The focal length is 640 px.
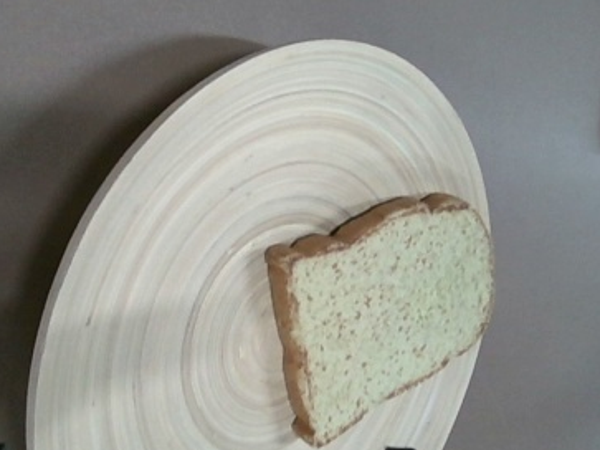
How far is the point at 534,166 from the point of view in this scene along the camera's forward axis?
21.39 inches

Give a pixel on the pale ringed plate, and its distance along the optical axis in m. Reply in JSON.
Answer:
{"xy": [199, 386], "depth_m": 0.307}

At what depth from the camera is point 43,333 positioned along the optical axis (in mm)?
213

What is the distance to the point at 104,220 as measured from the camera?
0.224m

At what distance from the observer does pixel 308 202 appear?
0.334 meters

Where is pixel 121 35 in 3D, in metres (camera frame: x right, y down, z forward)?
(-0.074, -0.078, 0.261)

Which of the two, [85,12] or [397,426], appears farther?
[397,426]

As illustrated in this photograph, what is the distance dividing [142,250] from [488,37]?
31.3 cm

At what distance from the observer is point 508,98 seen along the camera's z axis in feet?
1.616

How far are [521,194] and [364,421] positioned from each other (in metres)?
0.247

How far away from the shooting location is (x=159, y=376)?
0.284m

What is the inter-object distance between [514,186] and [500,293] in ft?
0.292

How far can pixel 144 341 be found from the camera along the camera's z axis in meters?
0.272

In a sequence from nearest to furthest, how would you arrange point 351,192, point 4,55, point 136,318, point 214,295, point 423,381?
point 4,55, point 136,318, point 214,295, point 351,192, point 423,381

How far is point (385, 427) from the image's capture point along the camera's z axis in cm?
40.0

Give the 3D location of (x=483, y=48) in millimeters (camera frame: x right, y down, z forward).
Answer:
(125, -121, 458)

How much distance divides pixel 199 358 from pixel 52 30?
160 millimetres

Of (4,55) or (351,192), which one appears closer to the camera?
(4,55)
